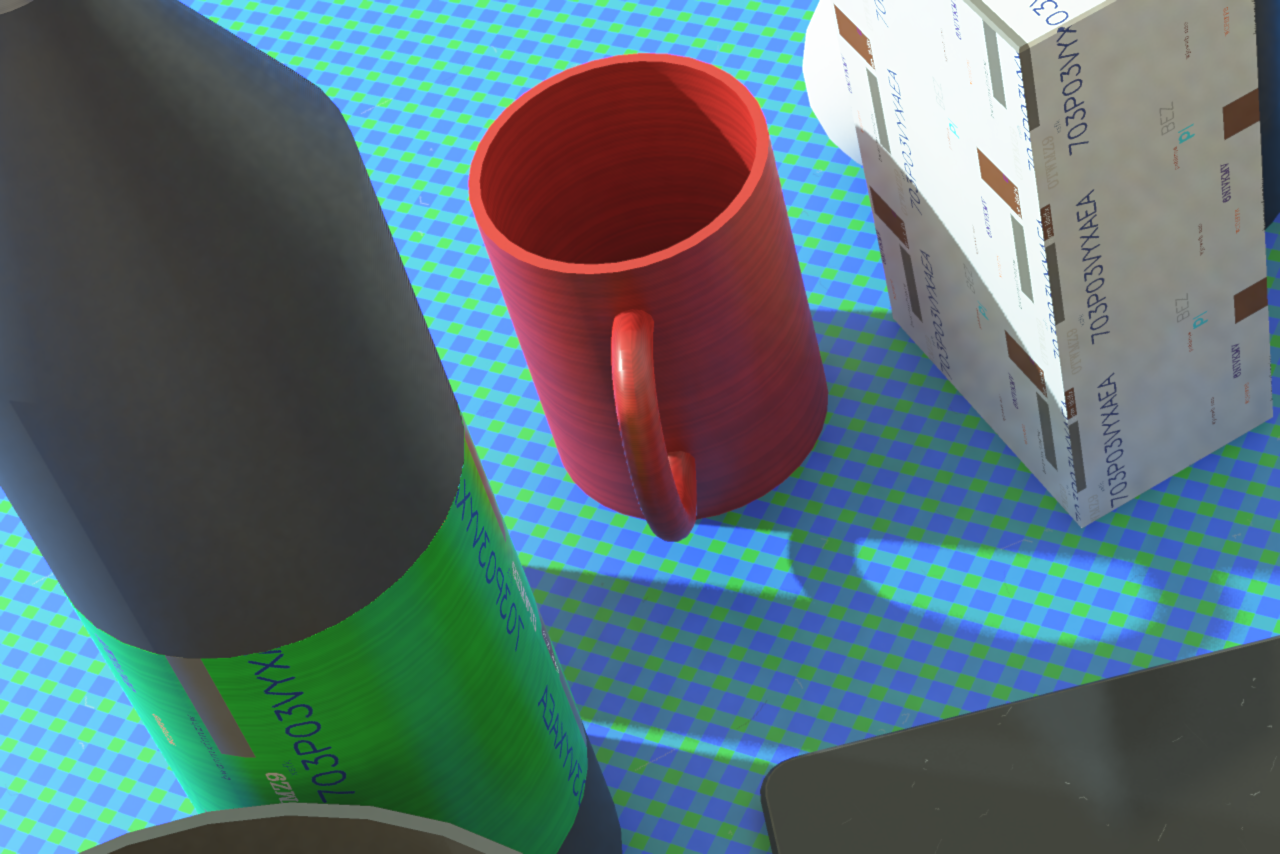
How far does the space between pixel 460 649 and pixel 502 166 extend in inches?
7.06

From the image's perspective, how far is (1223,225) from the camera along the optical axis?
655 millimetres

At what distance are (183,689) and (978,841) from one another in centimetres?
20.0

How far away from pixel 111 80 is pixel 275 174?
3.5cm

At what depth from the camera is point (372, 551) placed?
531 mm

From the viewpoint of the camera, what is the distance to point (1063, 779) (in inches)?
25.68

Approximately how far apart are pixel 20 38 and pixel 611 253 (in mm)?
318

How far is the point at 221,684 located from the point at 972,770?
0.200 meters

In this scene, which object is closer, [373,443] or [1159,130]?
[373,443]

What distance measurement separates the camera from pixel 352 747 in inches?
22.19

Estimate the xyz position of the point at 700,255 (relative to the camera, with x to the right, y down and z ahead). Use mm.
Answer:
(14, -41, 665)

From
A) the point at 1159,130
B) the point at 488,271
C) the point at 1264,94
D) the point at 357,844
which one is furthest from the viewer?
the point at 488,271

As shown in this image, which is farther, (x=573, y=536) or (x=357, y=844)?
(x=573, y=536)

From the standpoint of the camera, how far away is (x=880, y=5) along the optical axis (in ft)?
2.118

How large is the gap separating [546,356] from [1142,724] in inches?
6.81

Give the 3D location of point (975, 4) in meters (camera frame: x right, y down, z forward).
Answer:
(0.072, -0.090, 0.594)

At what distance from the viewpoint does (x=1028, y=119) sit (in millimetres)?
597

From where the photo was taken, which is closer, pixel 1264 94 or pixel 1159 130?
pixel 1159 130

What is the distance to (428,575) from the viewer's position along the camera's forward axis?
54.7 cm

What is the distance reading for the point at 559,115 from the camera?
2.348 feet

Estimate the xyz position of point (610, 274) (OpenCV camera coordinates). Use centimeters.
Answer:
(-0.7, -3.6, 66.2)

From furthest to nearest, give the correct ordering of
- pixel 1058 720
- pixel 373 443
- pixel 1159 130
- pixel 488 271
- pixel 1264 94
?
1. pixel 488 271
2. pixel 1264 94
3. pixel 1058 720
4. pixel 1159 130
5. pixel 373 443

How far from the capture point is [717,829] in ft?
2.206
